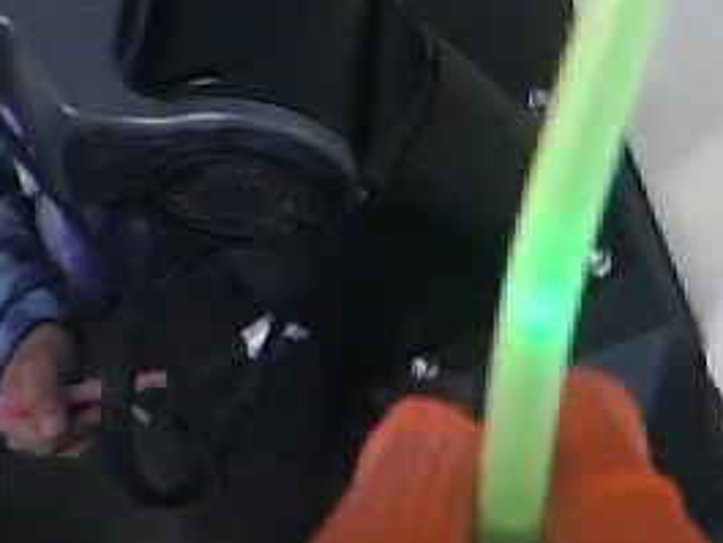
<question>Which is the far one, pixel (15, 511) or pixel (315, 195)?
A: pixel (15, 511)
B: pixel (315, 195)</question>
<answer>A</answer>
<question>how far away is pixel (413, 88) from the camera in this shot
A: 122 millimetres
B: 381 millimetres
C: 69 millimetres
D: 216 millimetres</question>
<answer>B</answer>
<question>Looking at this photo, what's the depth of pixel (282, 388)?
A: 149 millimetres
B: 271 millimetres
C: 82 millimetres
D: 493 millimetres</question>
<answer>D</answer>
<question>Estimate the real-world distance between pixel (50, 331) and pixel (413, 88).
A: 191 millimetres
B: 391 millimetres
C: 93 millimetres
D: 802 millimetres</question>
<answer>D</answer>
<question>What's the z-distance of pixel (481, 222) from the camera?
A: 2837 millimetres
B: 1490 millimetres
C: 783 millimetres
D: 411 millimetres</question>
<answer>D</answer>
